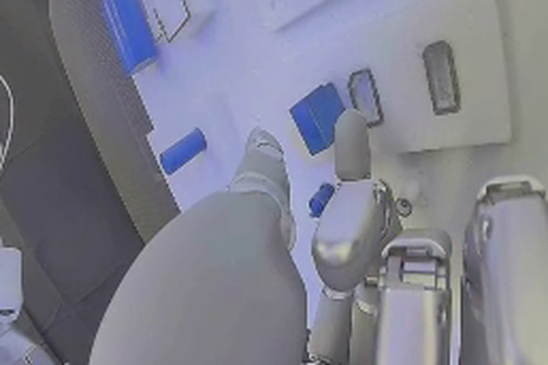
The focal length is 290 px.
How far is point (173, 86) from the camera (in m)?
0.23
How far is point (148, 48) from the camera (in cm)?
21.0
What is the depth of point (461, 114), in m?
0.10
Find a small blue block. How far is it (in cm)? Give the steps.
Location: (316, 116)
Opposite edges: (300, 129), (341, 108)
Span in the image = √((341 - 300)² + (129 - 108)²) = 46 px
Actual span ≈ 2.2 cm
Depth = focal length × actual span / span in the image = 290 × 2.2 / 46 = 13.9 cm
